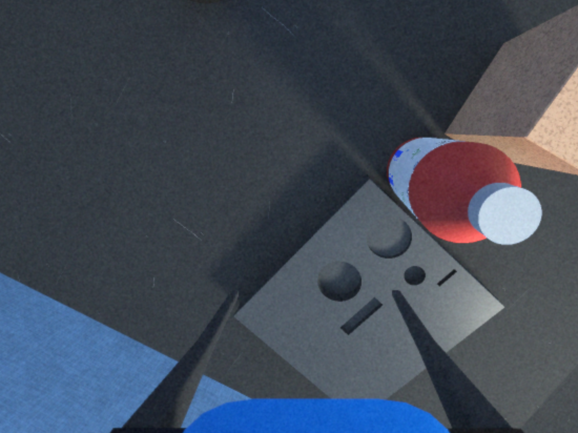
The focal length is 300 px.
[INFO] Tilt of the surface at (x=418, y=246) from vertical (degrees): 90
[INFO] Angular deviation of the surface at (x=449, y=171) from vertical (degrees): 32
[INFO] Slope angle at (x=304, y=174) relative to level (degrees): 0
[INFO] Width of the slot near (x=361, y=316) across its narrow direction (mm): 13
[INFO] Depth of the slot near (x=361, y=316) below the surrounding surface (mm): 7
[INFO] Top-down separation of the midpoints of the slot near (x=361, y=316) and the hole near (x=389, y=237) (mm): 95
